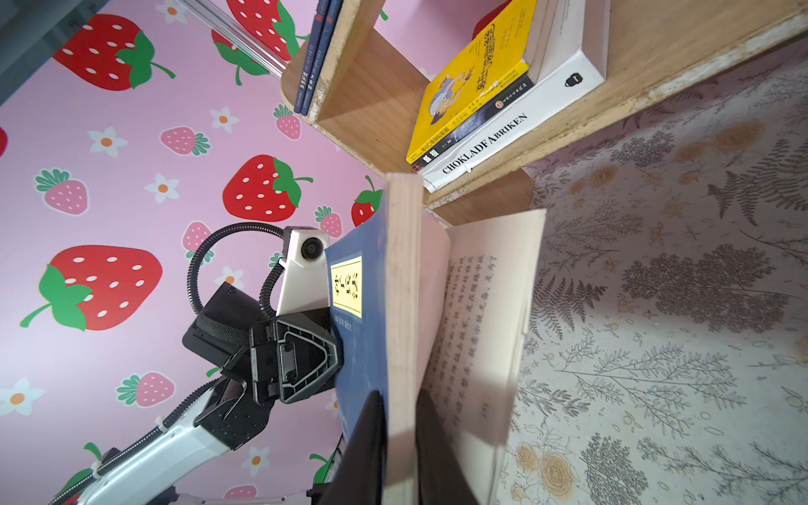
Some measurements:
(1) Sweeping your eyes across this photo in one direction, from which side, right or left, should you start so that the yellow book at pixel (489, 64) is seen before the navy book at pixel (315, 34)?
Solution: Right.
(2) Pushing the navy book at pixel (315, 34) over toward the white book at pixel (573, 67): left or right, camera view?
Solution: Right.
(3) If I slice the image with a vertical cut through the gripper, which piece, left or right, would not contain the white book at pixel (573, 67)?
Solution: Left.
